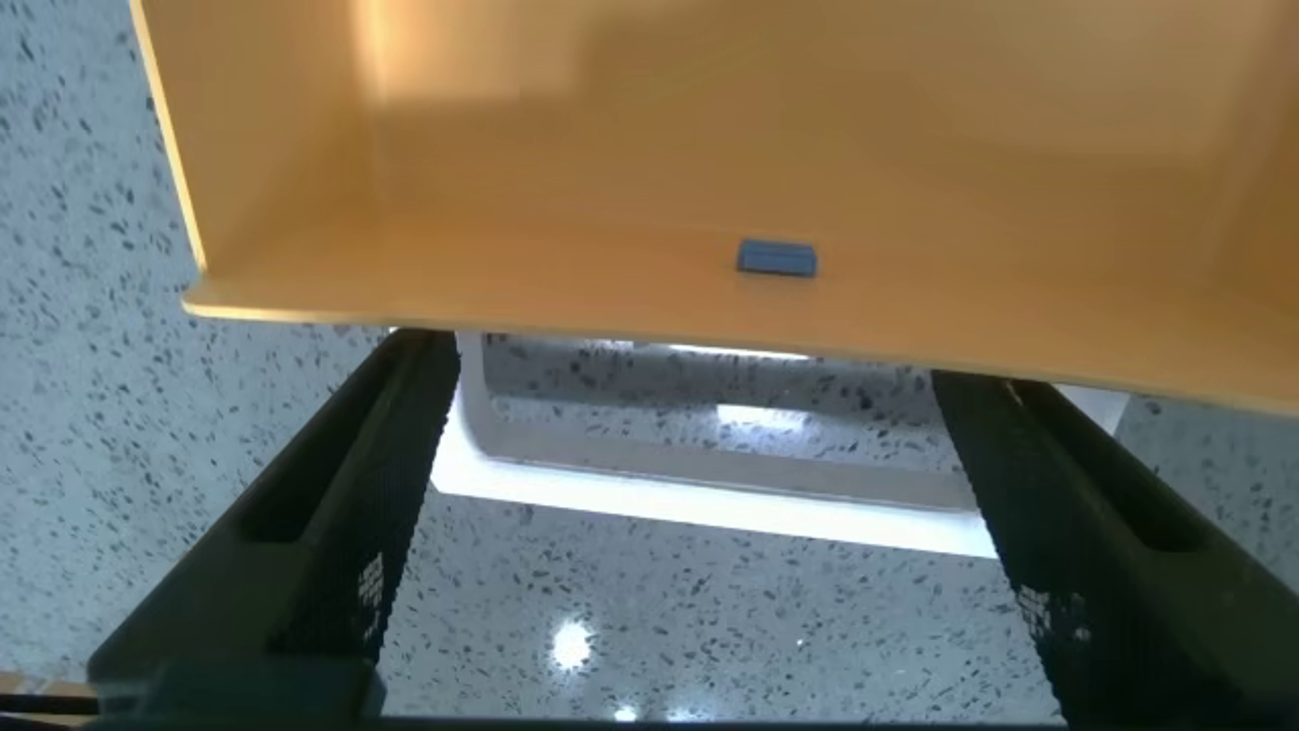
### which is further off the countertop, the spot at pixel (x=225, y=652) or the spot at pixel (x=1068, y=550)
the spot at pixel (x=225, y=652)

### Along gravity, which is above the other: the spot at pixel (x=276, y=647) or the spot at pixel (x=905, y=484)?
the spot at pixel (x=276, y=647)

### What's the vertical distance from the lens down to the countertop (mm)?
roughly 156 mm

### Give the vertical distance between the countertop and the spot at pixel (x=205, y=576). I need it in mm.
roughly 111 mm

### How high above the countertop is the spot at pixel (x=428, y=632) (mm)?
roughly 0 mm

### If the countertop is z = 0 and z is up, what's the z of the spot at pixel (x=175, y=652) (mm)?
roughly 118 mm

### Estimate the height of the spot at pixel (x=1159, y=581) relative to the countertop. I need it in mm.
roughly 99 mm

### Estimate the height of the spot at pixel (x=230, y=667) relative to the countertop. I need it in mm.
roughly 120 mm

